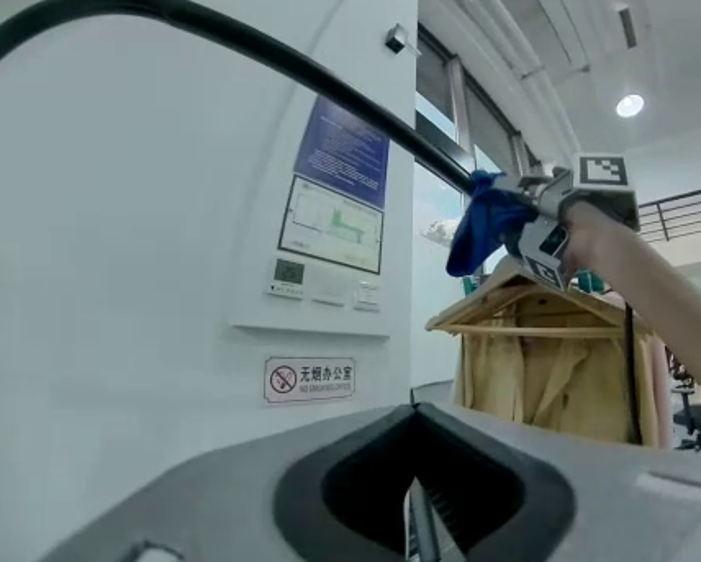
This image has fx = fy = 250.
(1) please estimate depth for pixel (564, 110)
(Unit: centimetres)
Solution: 242.0 centimetres
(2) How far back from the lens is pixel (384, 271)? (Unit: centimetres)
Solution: 73.7 centimetres
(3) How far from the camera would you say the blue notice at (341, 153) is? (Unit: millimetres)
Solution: 719 millimetres
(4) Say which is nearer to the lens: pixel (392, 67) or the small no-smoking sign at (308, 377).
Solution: the small no-smoking sign at (308, 377)
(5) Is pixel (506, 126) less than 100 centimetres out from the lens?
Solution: no
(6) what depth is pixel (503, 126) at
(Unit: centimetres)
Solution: 293.7 centimetres
